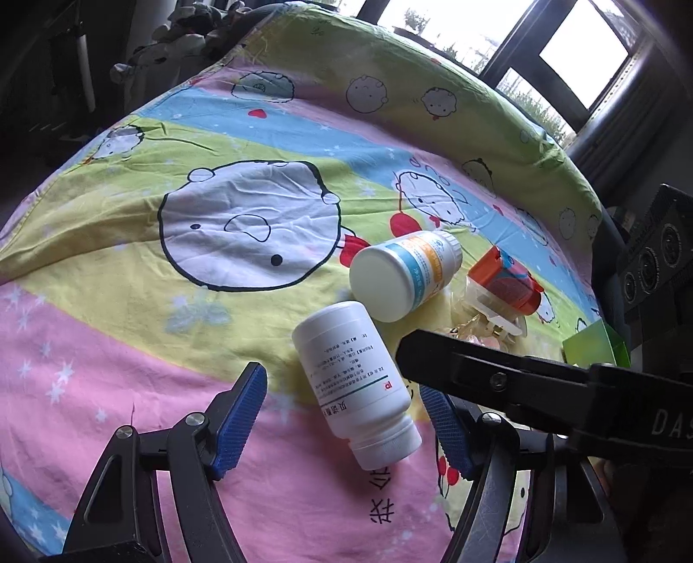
From the camera, how far is pixel (319,82)?
A: 20.8 cm B: 35.0 cm
B
Please compute the straight-line distance between pixel (167,194) and pixel (360,422).
A: 19.9 cm B: 9.5 cm
A
Nearer to camera: pixel (379,514), or pixel (457,494)?
A: pixel (457,494) B: pixel (379,514)
B
Distance of pixel (457,494) relative to pixel (465,121)?
A: 382.5 cm B: 109.5 cm C: 58.6 cm D: 204.7 cm
C
distance from camera to pixel (360,422)?
A: 17.7 cm B: 6.9 cm C: 11.1 cm
C
